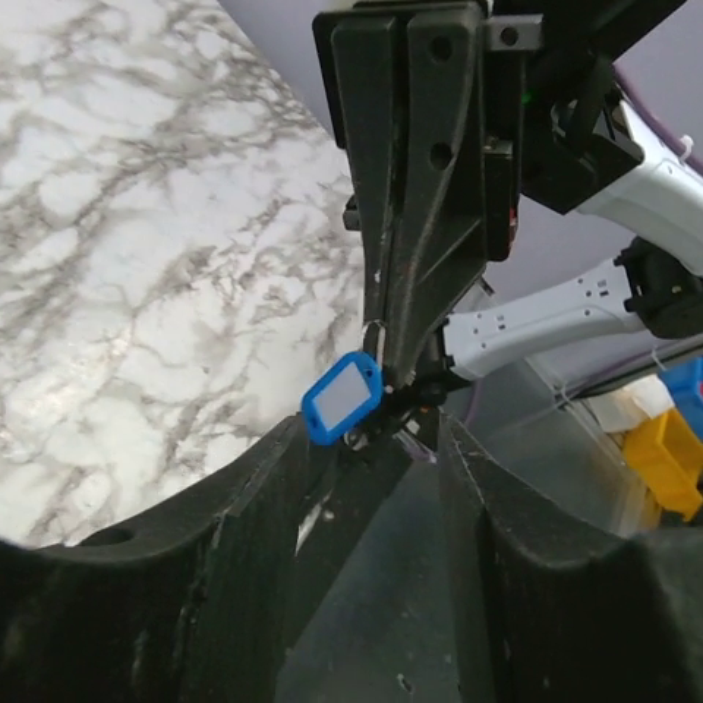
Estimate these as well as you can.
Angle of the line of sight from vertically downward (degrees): 40°
